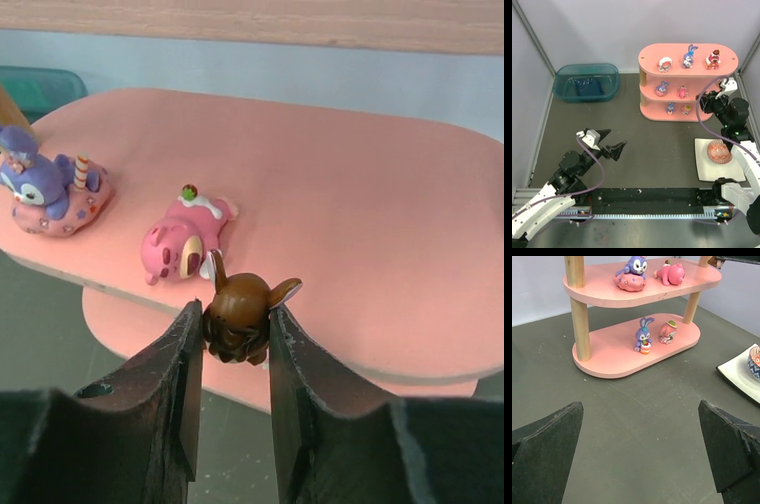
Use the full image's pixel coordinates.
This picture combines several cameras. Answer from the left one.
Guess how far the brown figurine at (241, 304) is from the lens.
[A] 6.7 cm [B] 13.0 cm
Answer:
B
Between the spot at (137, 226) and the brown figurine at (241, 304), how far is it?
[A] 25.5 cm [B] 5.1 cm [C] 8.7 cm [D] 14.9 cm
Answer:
D
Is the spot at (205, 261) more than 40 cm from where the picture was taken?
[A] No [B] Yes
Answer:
A
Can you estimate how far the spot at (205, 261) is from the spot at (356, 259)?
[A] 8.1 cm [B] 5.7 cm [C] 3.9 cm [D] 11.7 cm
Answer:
A
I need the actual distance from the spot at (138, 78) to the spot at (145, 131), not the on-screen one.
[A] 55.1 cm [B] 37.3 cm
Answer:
B
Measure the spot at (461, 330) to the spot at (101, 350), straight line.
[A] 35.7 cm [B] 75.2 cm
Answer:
A
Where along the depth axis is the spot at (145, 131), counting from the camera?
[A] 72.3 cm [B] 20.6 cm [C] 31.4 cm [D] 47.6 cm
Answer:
C
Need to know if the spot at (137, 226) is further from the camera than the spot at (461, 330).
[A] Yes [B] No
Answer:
A
